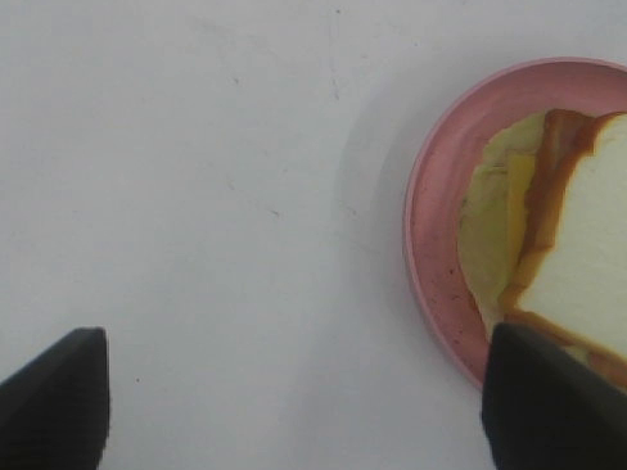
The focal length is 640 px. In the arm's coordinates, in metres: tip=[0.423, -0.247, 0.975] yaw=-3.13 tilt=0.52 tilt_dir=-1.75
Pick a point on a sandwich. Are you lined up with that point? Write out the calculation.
Sandwich: pixel (607, 263)
Where the gripper would land: (238, 324)
Error right in the picture ≈ 0.180 m
Error up in the picture ≈ 0.032 m
Picture right, in the arm's axes = (cos(yaw), sin(yaw)) = (cos(-3.13), sin(-3.13)) = (-1.000, -0.012)
Picture up, in the arm's axes = (-sin(yaw), cos(yaw)) = (0.012, -1.000)
Move = error right · picture right + error up · picture up = 0.180 · (-1.000, -0.012) + 0.032 · (0.012, -1.000) = (-0.180, -0.034) m
Target = tip + move = (0.423, -0.247) + (-0.180, -0.034) = (0.243, -0.281) m
Distance to move = √((-0.180)² + (-0.034)²) = 0.183 m
Lined up (within 0.02 m)? 0.183 ≥ 0.02, so no
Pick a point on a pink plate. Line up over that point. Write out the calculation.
Pink plate: pixel (433, 225)
Where the gripper would land: (238, 324)
Error right in the picture ≈ 0.109 m
Error up in the picture ≈ 0.056 m
Picture right, in the arm's axes = (cos(yaw), sin(yaw)) = (cos(-3.13), sin(-3.13)) = (-1.000, -0.012)
Picture up, in the arm's axes = (-sin(yaw), cos(yaw)) = (0.012, -1.000)
Move = error right · picture right + error up · picture up = 0.109 · (-1.000, -0.012) + 0.056 · (0.012, -1.000) = (-0.108, -0.057) m
Target = tip + move = (0.423, -0.247) + (-0.108, -0.057) = (0.315, -0.304) m
Distance to move = √((-0.108)² + (-0.057)²) = 0.122 m
Already lined up (within 0.02 m)? 0.122 ≥ 0.02, so no
